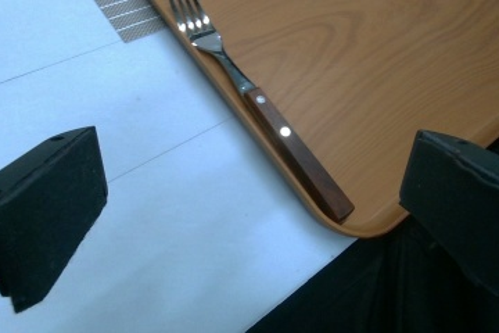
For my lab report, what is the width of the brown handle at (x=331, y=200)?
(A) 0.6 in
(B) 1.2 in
(A) 0.6 in
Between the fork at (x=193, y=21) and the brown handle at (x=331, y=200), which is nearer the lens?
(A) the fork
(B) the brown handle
(B) the brown handle
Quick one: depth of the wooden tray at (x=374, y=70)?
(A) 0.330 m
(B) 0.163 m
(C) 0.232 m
(C) 0.232 m
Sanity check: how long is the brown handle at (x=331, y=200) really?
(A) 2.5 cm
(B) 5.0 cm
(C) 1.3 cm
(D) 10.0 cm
(D) 10.0 cm
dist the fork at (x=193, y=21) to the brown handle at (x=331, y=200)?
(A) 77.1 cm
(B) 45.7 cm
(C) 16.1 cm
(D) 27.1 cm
(C) 16.1 cm
